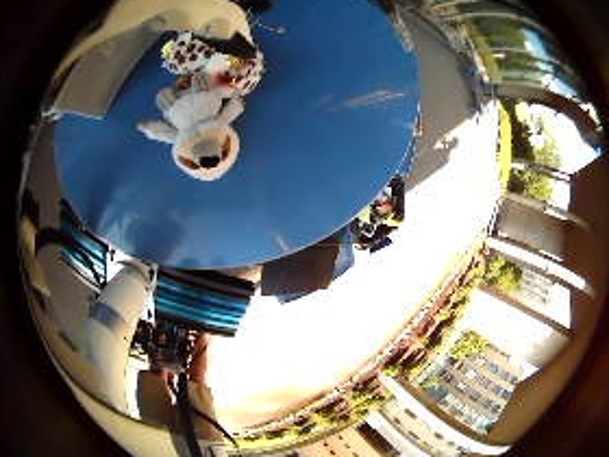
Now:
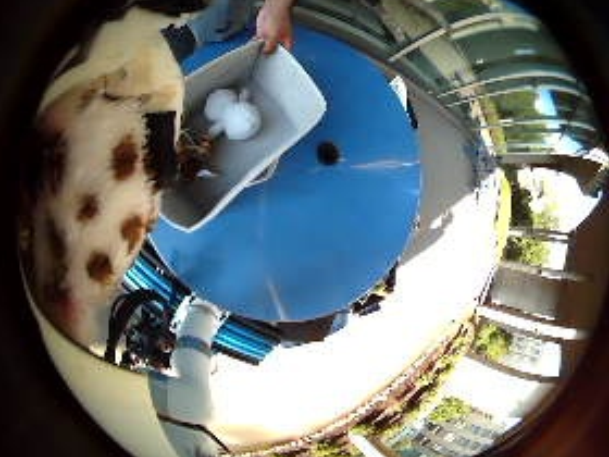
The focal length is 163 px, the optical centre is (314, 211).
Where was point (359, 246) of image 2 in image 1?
[339, 124]
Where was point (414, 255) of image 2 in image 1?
[420, 181]
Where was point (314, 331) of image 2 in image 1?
[314, 278]
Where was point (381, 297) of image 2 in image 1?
[392, 227]
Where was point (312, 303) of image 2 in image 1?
[272, 228]
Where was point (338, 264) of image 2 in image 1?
[304, 152]
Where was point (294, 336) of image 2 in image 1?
[289, 287]
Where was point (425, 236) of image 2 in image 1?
[428, 161]
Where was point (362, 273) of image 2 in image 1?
[353, 170]
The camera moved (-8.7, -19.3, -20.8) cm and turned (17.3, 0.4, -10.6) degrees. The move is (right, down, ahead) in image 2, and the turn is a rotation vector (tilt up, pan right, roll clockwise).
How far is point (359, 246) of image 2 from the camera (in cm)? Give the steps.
Match in image 1: (339, 124)
Lens distortion: too large to triangulate
Estimated depth ≈ 55.7 cm
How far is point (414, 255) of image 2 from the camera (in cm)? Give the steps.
Match in image 1: (420, 181)
Lens distortion: too large to triangulate
Estimated depth ≈ 201.9 cm
